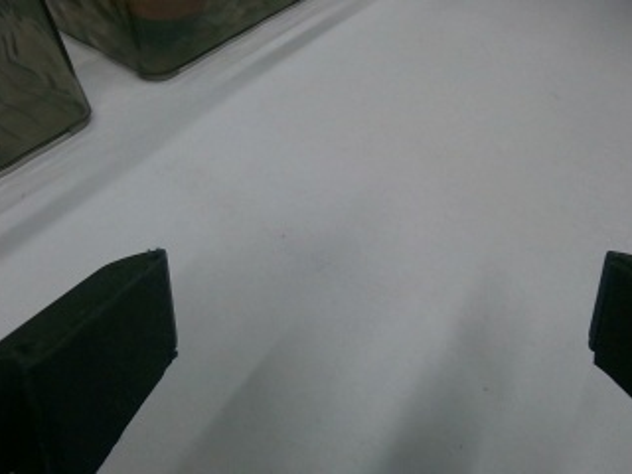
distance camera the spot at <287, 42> 22.7 cm
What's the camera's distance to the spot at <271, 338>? 12.7 cm
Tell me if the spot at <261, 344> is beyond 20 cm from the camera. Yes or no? No
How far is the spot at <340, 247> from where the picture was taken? 14.9 cm
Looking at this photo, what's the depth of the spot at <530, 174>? 17.5 cm
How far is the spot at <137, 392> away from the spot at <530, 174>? 16.6 cm
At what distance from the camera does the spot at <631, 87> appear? 22.0 cm
